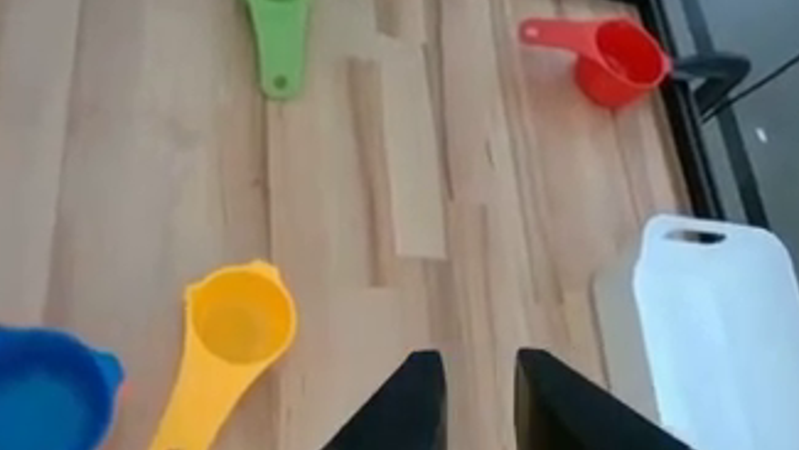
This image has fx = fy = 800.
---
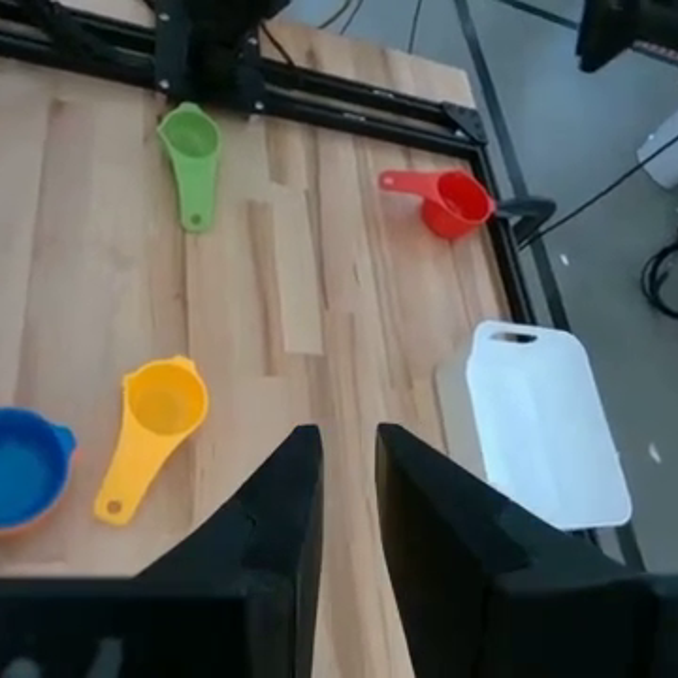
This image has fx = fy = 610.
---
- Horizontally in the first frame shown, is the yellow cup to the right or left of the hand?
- left
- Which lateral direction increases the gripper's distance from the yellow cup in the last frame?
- right
